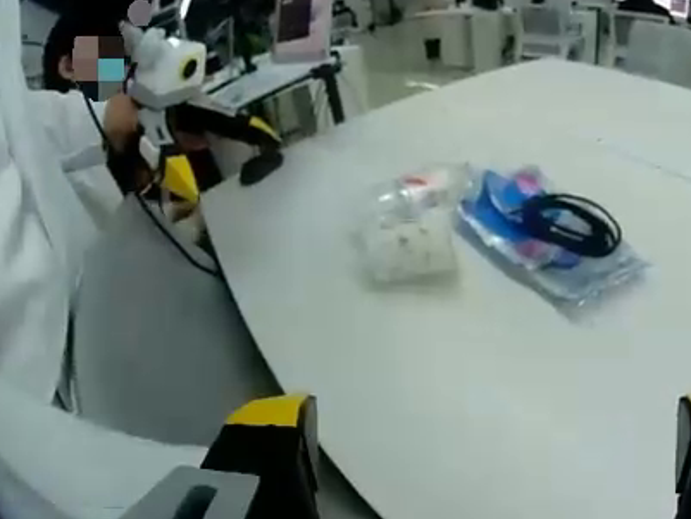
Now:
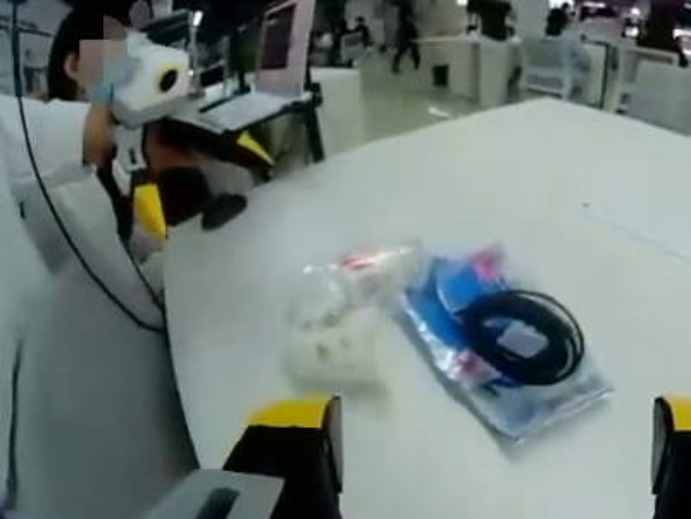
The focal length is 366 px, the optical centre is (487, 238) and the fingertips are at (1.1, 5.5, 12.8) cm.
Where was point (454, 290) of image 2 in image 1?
[505, 197]
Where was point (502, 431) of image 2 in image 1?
[563, 297]
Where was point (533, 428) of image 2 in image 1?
[590, 292]
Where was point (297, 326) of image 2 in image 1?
[374, 231]
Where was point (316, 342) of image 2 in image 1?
[398, 235]
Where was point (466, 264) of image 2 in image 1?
[510, 180]
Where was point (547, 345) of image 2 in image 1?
[592, 230]
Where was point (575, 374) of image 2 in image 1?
[617, 253]
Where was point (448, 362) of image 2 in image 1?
[509, 252]
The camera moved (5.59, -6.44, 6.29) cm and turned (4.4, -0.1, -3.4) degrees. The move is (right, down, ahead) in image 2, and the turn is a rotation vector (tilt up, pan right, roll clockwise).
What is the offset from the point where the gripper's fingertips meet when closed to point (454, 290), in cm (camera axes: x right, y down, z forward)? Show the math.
Same point in image 1: (505, 197)
Lens distortion: small
With the camera's turn undone = (505, 197) rotated by (-4.4, 0.1, 3.4) degrees = (507, 226)
Parallax in y = 226 − 290 = -64 px
Pixels from centre = 226 − 238 = -12 px
Depth = (focal length × move down − pixels from centre × move ahead) ÷ parallax = (366 × (-6.44) − (-12) × 6.29) ÷ (-64) = (-2357.04 − (-75.48)) ÷ (-64) = -2281.56 ÷ (-64) = 35.6 cm
Right of the camera = (x − centre x) × depth ÷ focal length = (454 − 487) × 35.6 ÷ 366 = -3.2 cm
Down from the camera = (y − centre y) × depth ÷ focal length = (290 − 238) × 35.6 ÷ 366 = 5.1 cm
From the fingertips = (right, down, depth) − fingertips = (-3.2, 5.1, 35.6) − (1.1, 5.5, 12.8) = (-4.3, -0.4, 22.8) cm
Between the fingers? no
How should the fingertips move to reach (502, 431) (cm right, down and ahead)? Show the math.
Same point in image 1: (563, 297)
Lens distortion: too large to triangulate
Depth by eye ≈ 24.9 cm
Right of the camera ≈ 1.1 cm
Down from the camera ≈ 14.6 cm
From the fingertips = (right, down, depth) − fingertips = (1.1, 14.6, 24.9) − (1.1, 5.5, 12.8) = (0.0, 9.1, 12.1) cm
Between the fingers? no
